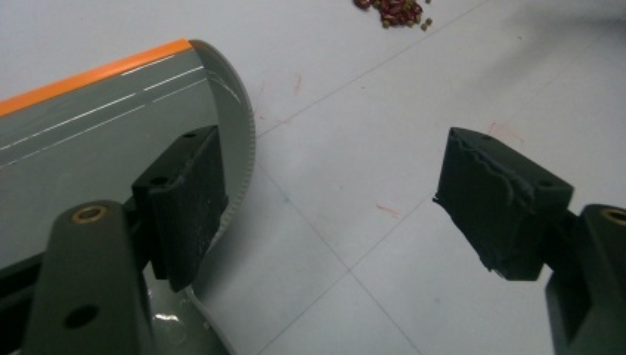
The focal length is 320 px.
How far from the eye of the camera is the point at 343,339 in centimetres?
14.8

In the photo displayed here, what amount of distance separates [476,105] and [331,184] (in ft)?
0.421

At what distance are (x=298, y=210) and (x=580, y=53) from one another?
290mm

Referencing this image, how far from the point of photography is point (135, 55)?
202mm

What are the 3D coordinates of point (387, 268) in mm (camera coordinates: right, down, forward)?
(39, 47, 166)

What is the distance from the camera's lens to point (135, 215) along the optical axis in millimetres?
76

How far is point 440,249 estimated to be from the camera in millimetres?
175

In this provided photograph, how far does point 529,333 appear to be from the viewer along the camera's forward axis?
0.526 feet

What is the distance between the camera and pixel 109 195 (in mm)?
161

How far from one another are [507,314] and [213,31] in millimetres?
251

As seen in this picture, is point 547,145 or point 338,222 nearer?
point 338,222

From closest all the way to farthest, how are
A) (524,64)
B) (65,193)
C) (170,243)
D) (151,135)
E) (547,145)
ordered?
(170,243)
(65,193)
(151,135)
(547,145)
(524,64)

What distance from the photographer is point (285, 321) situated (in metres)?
0.148

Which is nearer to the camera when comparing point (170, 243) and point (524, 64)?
point (170, 243)

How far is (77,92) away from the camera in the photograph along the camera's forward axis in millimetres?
185

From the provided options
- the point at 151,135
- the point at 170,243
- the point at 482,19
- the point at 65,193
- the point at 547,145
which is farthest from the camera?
the point at 482,19

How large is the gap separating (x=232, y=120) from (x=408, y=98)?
121 mm

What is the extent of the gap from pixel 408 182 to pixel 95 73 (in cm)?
19.9

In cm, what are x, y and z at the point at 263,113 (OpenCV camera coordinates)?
(-3.1, -4.1, 20.1)

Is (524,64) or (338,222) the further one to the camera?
(524,64)

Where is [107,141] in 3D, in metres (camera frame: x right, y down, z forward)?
(-0.113, -0.020, 0.174)

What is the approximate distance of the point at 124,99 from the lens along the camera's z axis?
18.8 cm

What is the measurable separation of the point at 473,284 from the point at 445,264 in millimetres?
17
